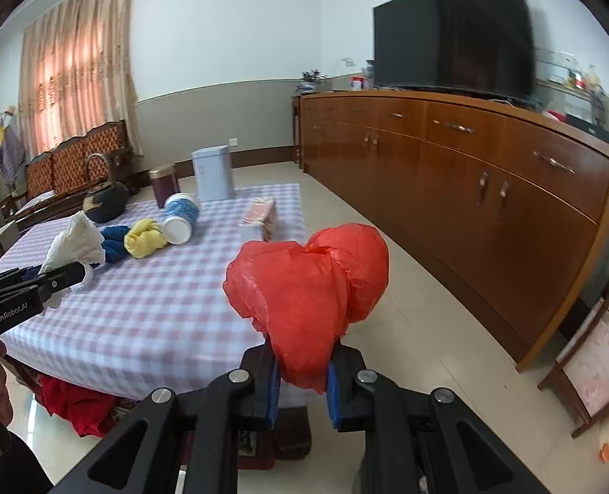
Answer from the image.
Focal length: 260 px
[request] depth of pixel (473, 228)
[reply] Looks like 30.1 in.
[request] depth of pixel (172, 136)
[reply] Looks like 89.7 in.
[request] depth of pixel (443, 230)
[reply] Looks like 36.2 in.
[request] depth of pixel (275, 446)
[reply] Looks like 15.7 in.
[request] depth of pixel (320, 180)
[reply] Looks like 82.4 in.
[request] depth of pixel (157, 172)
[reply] Looks like 20.7 in.
